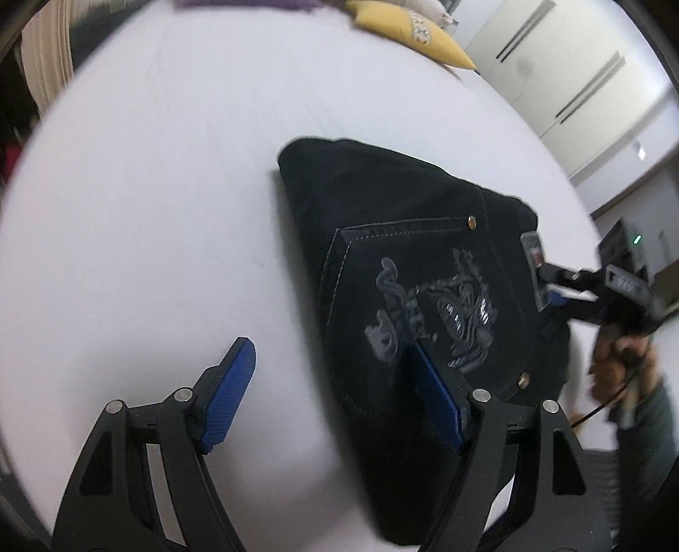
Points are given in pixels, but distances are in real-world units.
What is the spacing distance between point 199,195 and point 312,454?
0.517ft

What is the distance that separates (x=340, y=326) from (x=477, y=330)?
0.278 ft

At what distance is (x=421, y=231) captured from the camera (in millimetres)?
140

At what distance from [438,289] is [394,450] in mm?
85

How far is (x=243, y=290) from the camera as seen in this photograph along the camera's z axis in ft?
0.417

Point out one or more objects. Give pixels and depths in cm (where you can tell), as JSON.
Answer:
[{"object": "black pants", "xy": [394, 254], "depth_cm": 12.8}, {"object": "yellow pillow", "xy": [419, 38]}, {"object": "white bed sheet", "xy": [169, 191], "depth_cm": 13.0}]

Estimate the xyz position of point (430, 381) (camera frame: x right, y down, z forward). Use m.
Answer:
(0.037, 0.040, 0.090)

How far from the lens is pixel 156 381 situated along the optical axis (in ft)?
0.308

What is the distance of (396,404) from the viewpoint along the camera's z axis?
0.339 ft

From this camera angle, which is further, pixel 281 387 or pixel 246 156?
pixel 246 156

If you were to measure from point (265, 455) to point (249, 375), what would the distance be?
0.042m

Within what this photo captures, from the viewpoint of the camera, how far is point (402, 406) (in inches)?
4.08

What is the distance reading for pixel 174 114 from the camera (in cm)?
15.1

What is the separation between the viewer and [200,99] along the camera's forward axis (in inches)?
6.52

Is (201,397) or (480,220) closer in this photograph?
(201,397)

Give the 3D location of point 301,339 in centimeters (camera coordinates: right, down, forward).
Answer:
(-1.7, 3.1, 12.9)

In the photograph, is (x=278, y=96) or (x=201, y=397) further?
(x=278, y=96)

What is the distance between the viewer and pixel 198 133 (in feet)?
0.502
